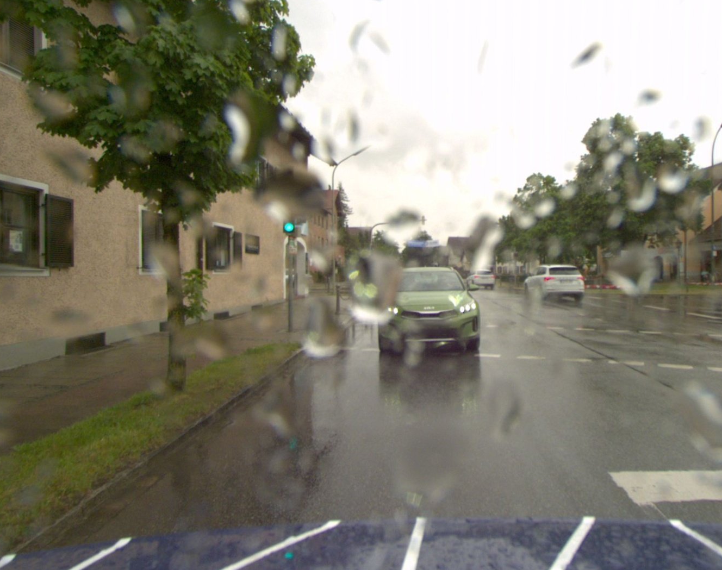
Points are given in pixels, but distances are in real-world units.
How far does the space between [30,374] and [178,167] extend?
16.8ft

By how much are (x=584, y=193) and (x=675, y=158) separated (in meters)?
6.72

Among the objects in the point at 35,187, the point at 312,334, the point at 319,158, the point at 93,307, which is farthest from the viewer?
the point at 319,158

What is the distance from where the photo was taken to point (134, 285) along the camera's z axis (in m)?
10.6

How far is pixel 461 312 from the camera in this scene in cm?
836

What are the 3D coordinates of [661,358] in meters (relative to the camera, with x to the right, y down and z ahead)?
(5.27, 1.29, 8.04)

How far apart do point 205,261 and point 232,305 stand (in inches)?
84.3

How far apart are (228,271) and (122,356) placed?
5879 mm

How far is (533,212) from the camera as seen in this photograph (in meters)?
58.4

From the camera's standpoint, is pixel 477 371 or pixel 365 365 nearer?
pixel 477 371

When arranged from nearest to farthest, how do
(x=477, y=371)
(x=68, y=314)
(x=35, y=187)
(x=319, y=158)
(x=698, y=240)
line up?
(x=477, y=371) < (x=35, y=187) < (x=68, y=314) < (x=319, y=158) < (x=698, y=240)

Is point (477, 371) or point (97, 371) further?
point (97, 371)

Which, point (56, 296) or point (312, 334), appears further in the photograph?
point (312, 334)

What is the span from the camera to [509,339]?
10.5 metres

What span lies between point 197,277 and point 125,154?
9.00m

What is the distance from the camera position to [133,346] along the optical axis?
1049 centimetres

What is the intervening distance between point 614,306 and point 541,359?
10415 millimetres

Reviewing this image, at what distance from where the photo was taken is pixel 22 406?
639 centimetres

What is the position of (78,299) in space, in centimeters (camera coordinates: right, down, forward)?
(-472, 23, 917)

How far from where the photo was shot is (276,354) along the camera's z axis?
30.6 ft

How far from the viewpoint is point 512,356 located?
848cm

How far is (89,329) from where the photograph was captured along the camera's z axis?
30.9 ft

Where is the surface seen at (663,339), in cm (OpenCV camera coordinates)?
(673, 120, 1020)
